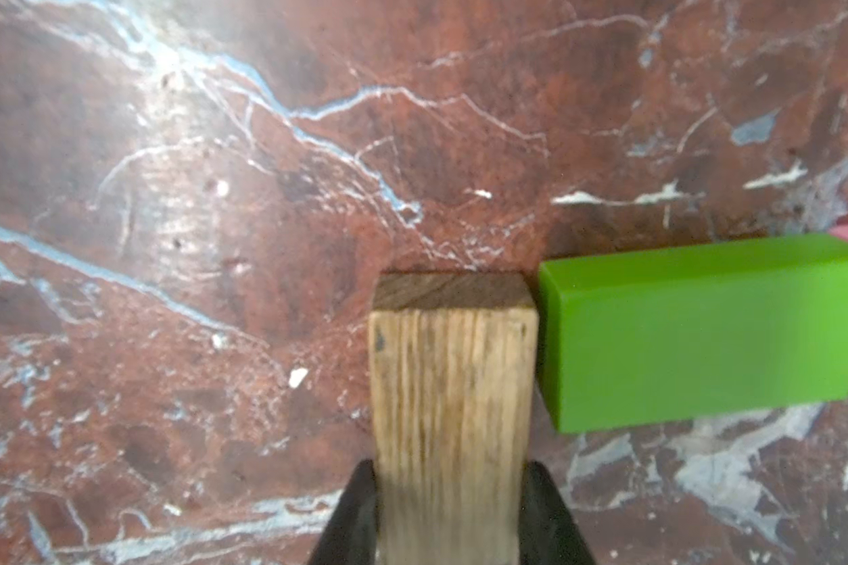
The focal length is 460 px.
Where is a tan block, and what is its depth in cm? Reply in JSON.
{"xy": [452, 394], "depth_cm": 8.2}
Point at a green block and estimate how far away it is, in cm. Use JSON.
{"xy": [705, 331], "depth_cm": 8.4}
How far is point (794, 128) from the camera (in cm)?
8.9
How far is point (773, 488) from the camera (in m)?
0.12
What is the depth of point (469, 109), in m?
0.08
